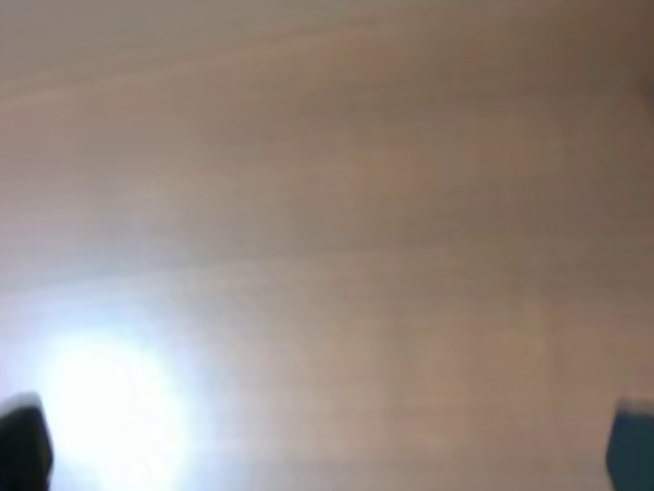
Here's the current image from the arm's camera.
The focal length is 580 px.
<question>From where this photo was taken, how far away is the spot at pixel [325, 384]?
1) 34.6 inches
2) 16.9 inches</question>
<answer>2) 16.9 inches</answer>
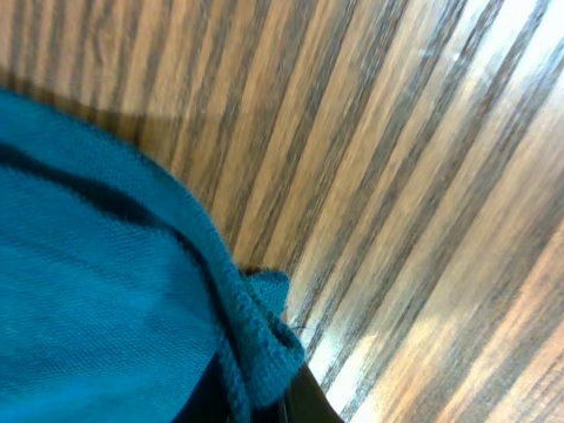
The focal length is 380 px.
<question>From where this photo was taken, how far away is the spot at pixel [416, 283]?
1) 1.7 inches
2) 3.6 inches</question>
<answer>2) 3.6 inches</answer>
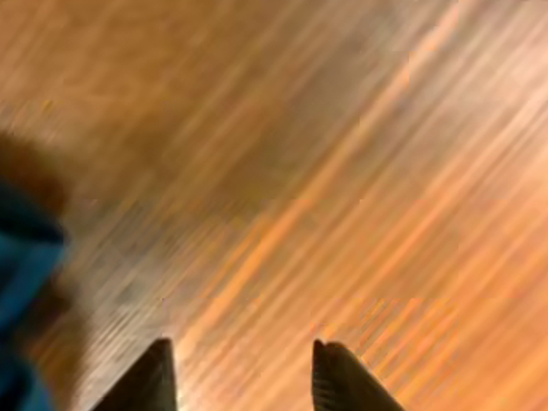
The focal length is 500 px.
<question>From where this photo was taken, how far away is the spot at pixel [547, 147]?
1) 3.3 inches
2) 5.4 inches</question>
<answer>2) 5.4 inches</answer>
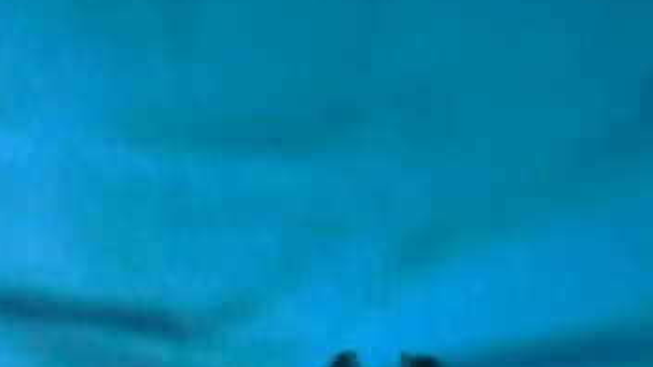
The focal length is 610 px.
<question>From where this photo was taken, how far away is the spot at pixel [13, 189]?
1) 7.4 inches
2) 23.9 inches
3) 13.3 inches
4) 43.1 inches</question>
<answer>3) 13.3 inches</answer>
